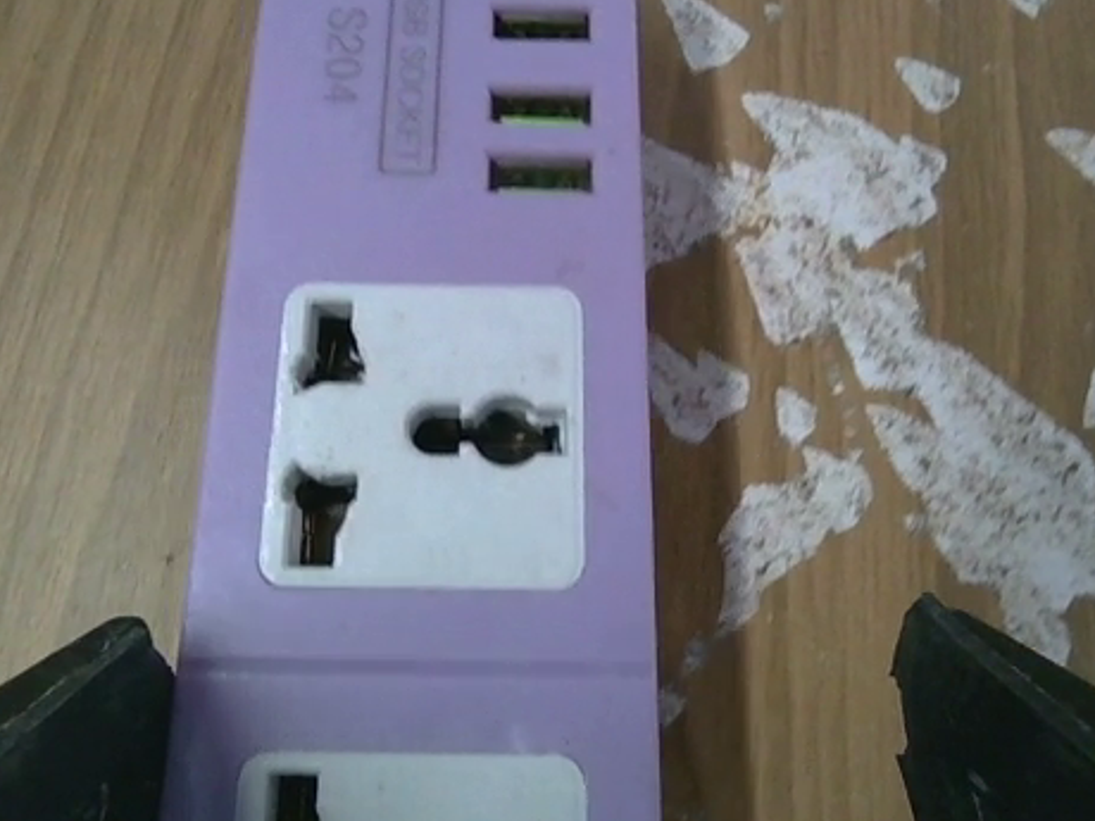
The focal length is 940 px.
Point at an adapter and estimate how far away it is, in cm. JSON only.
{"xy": [417, 724], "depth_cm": 9.0}
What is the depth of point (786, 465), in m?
0.132
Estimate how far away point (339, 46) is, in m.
0.117
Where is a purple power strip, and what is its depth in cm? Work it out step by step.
Location: (374, 134)
Edge pixels: (213, 395), (646, 395)
Span in pixels = 646 - 213 = 433 px
Physical span ≈ 4.7 cm
Distance = focal length · physical span / span in pixels = 940 · 4.7 / 433 = 10.2 cm
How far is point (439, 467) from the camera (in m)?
0.099
